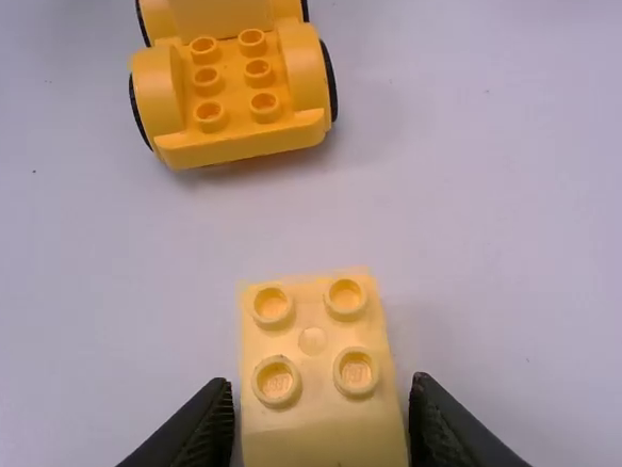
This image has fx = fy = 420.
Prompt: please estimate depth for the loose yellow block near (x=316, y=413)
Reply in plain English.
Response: In this image, the depth of the loose yellow block near (x=316, y=413) is roughly 0.079 m.

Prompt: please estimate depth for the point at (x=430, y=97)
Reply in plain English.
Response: In this image, the depth of the point at (x=430, y=97) is roughly 0.153 m.

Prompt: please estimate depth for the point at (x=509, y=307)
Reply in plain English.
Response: In this image, the depth of the point at (x=509, y=307) is roughly 0.110 m.

